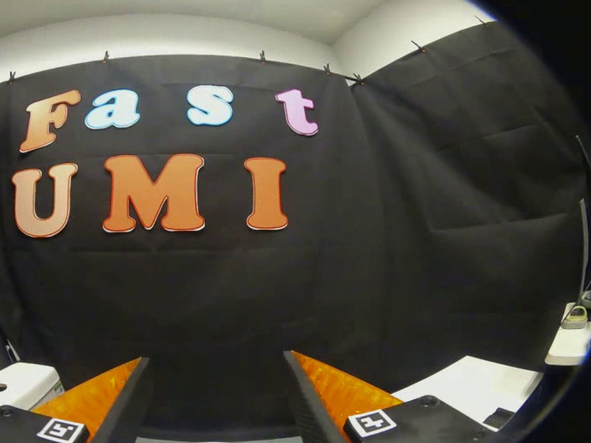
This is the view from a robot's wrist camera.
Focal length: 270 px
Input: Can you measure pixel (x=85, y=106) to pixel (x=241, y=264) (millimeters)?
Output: 1087
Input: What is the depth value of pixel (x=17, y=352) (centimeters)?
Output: 57.5
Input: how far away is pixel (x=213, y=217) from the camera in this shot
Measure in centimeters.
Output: 99.6
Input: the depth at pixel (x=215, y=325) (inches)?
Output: 36.9
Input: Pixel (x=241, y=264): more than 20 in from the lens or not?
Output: Yep.
